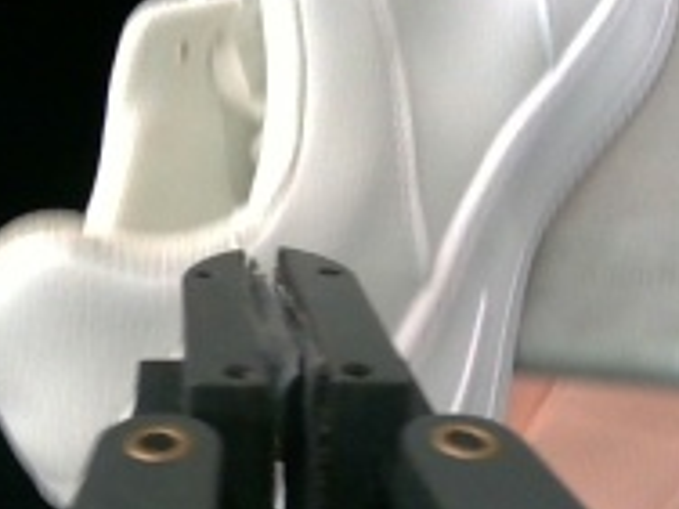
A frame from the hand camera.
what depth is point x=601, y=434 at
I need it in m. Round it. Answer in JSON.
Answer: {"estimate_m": 0.35}
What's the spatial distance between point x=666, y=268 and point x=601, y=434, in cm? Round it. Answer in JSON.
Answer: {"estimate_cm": 19}
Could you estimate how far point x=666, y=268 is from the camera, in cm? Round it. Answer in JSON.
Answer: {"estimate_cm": 18}
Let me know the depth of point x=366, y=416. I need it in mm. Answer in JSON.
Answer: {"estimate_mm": 79}
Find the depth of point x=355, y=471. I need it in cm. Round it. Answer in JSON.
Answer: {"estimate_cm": 8}
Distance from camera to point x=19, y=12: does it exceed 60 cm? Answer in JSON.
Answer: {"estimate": true}
